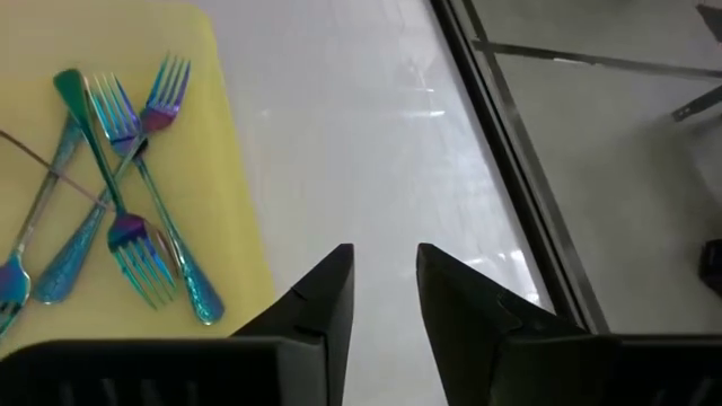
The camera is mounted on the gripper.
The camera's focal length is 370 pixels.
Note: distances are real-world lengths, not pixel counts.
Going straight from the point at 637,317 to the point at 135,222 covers 1.92 m.
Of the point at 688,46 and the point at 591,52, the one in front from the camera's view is the point at 591,52.
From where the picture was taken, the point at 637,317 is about 1.55 m away.
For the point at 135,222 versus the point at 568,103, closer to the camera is the point at 135,222.
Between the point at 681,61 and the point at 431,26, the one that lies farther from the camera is the point at 681,61.
